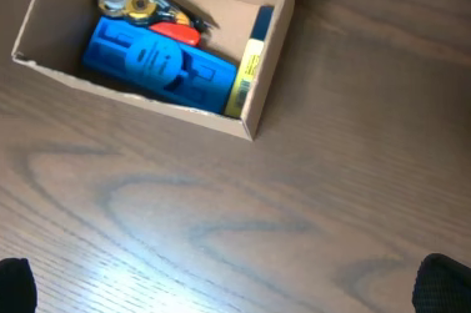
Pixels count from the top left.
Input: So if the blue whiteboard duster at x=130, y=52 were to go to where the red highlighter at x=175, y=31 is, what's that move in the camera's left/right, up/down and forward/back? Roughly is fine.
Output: 41 mm to the right, then 20 mm up, then 2 mm forward
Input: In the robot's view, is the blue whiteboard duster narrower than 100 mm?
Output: yes
